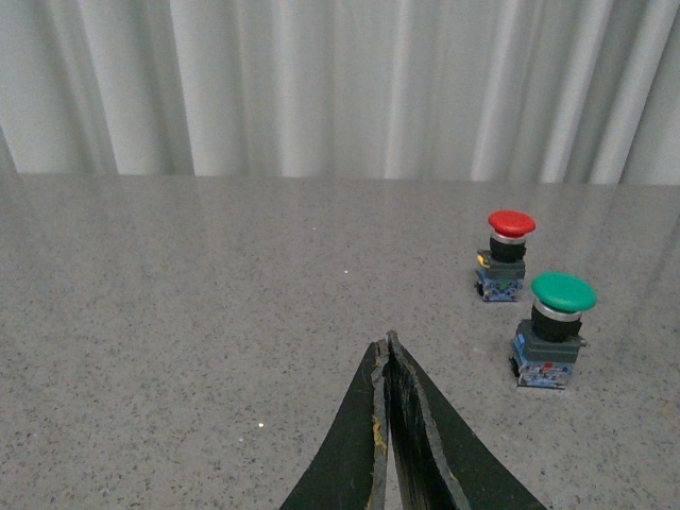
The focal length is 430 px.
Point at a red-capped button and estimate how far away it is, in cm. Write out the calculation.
Location: (511, 223)
Edges: (489, 224), (534, 224)
Apparent span = 534 - 489 = 45 px
Actual span ≈ 3.6 cm
Depth = focal length * actual span / apparent span = 430 * 3.6 / 45 = 34.4 cm
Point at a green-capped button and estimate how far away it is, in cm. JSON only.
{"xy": [565, 292], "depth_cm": 26.1}
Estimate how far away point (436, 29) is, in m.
0.573
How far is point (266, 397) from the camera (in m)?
0.280
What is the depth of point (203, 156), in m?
0.650
